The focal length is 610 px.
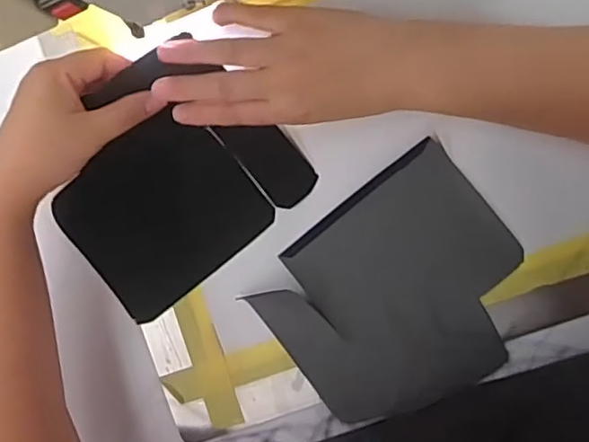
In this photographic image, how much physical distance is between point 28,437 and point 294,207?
224mm

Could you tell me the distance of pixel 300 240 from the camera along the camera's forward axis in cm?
43.0

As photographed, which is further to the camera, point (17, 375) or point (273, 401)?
point (273, 401)

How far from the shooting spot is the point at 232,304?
43.7 centimetres

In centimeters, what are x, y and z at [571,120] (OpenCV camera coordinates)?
(17.6, -6.3, 38.6)

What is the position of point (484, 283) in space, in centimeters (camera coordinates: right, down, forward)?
(12.8, 4.2, 41.2)

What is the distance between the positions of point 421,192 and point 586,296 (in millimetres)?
129

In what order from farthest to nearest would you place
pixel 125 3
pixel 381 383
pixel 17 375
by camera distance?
pixel 381 383 → pixel 17 375 → pixel 125 3

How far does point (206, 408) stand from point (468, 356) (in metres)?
0.188

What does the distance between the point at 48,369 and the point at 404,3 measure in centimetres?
35.6

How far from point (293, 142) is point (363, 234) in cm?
8.2

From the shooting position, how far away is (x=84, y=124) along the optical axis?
1.271 ft

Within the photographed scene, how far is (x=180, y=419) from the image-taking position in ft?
1.446

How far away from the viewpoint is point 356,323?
420mm

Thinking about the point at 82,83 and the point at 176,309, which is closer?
the point at 82,83

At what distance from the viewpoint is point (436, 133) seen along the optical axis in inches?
16.41

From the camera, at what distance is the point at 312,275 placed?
427 mm

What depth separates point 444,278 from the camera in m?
0.417

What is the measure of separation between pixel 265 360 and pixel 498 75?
0.813ft

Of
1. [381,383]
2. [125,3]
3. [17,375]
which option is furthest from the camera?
[381,383]

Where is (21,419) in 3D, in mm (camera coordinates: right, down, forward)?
(-166, 120, 371)

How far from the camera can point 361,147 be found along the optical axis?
1.392ft

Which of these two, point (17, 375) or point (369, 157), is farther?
point (369, 157)
